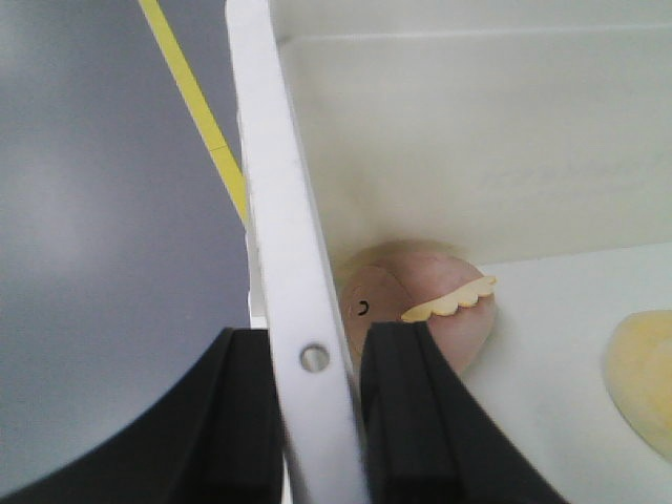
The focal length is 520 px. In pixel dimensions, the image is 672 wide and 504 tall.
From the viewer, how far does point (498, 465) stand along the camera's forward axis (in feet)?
0.237

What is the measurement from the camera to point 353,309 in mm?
308

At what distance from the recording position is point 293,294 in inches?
4.05

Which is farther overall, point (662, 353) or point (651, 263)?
point (651, 263)

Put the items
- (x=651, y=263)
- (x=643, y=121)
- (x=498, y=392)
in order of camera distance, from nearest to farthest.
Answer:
1. (x=643, y=121)
2. (x=498, y=392)
3. (x=651, y=263)

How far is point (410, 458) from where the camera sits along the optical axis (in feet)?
0.238

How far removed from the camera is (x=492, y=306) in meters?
0.310

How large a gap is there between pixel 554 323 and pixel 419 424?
1.067 ft

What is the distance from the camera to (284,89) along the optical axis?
0.458 ft

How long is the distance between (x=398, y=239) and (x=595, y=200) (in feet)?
0.428

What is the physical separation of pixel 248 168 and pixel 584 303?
0.334 meters

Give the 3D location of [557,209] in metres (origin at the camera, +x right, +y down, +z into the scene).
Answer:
(0.153, -0.013, 0.344)

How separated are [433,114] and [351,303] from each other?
0.126m

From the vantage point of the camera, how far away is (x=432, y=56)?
0.208m

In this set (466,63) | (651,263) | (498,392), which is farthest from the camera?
(651,263)

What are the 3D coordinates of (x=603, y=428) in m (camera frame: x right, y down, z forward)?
(0.173, 0.125, 0.325)

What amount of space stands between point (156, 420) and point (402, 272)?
0.832ft

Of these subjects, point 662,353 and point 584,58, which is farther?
point 662,353

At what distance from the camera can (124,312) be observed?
102.2 cm

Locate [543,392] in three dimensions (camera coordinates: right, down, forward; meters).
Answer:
(0.141, 0.105, 0.337)

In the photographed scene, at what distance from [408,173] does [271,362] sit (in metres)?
0.202

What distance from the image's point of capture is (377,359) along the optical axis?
0.307ft

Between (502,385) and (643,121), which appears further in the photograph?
(502,385)
